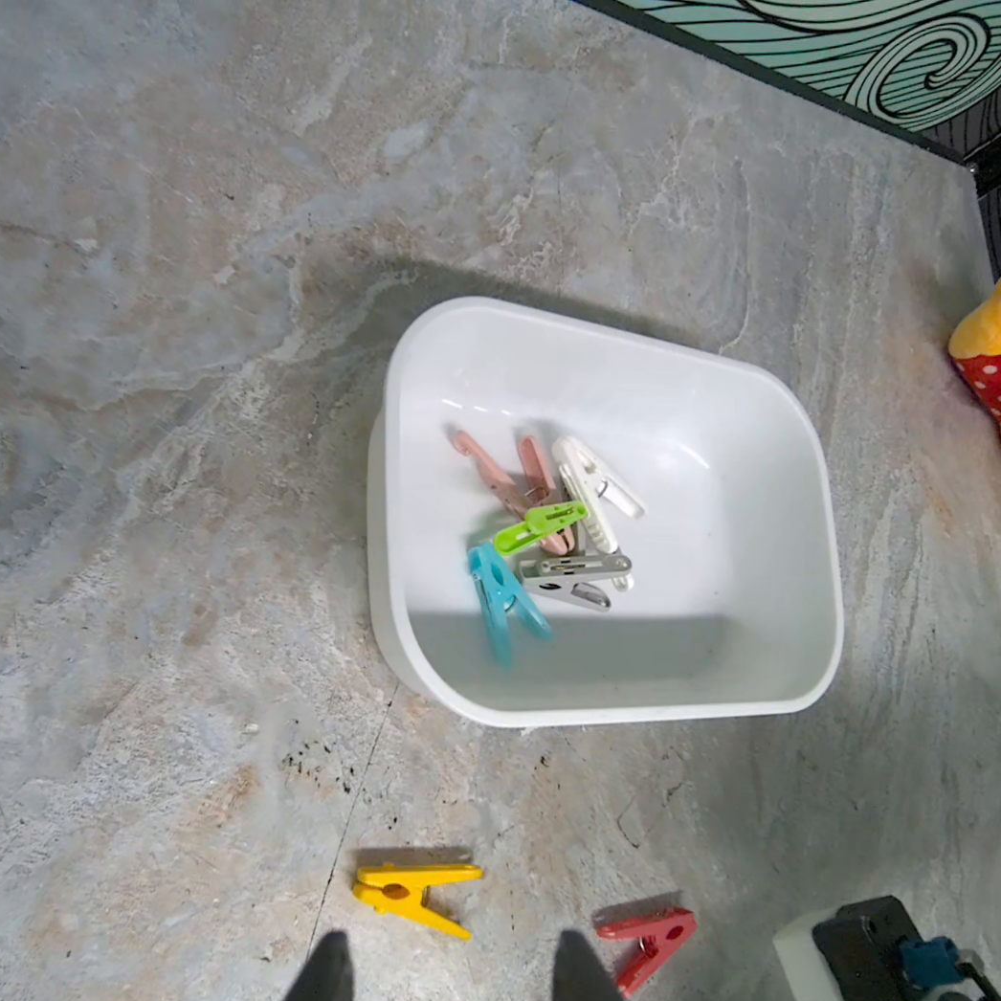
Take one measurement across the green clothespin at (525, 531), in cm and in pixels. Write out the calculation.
Physical size ≈ 4.8 cm
Opposite edges: (496, 549), (578, 501)
Size in pixels = √((578 - 496)² + (549 - 501)²) = 95 px
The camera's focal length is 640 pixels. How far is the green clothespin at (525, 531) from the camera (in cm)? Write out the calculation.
Depth = focal length × physical size / size in pixels = 640 × 4.8 / 95 = 32.3 cm
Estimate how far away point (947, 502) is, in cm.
50.6
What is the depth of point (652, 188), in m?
0.421
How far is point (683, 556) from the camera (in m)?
0.378
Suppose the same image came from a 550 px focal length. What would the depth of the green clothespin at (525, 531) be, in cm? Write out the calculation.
Depth = focal length × physical size / size in pixels = 550 × 4.8 / 95 = 27.8 cm
